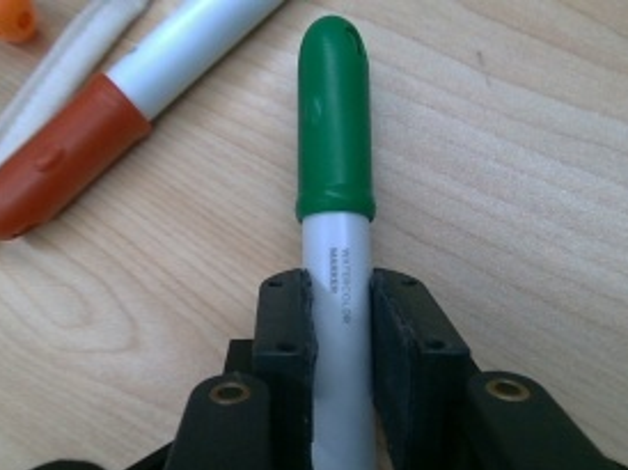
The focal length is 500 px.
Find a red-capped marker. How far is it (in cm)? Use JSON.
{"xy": [72, 138], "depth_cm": 11.6}
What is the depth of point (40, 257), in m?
0.126
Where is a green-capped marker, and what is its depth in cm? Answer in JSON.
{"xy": [335, 127], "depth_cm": 9.2}
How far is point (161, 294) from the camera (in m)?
0.121
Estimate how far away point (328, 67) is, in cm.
9.4
